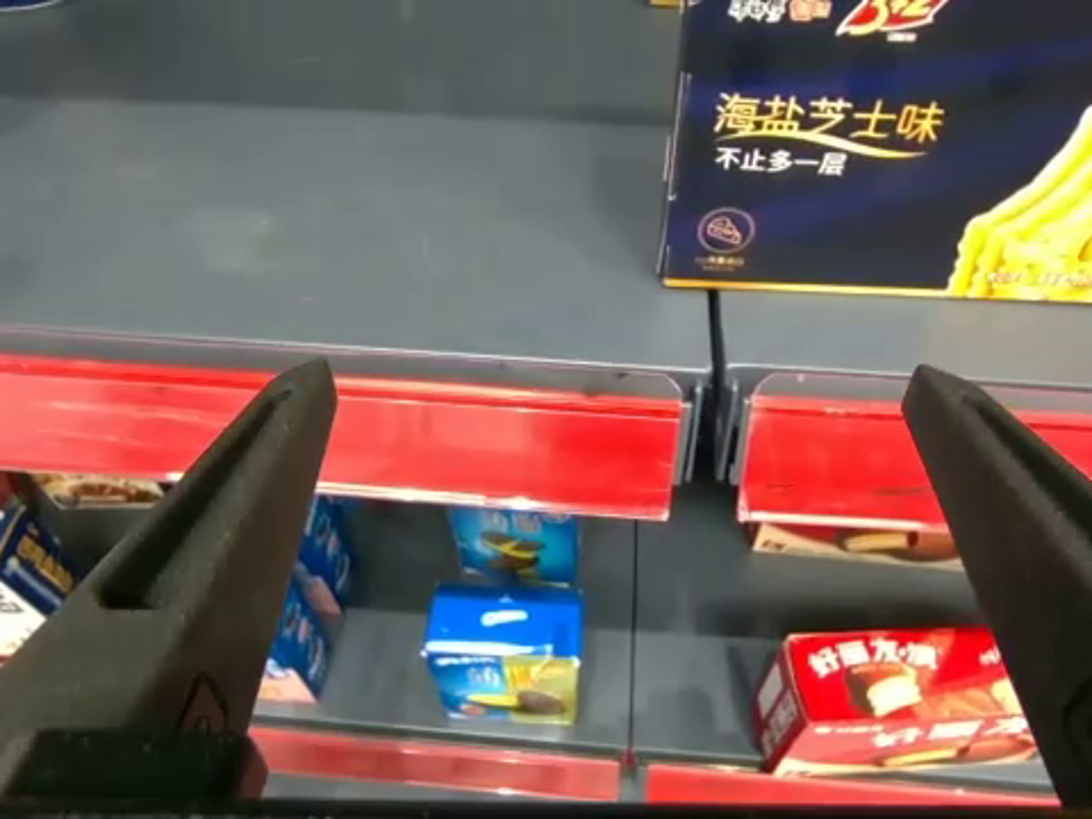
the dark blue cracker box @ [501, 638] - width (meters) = 0.092
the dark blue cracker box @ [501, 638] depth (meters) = 0.446
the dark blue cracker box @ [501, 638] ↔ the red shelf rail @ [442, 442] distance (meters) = 0.256
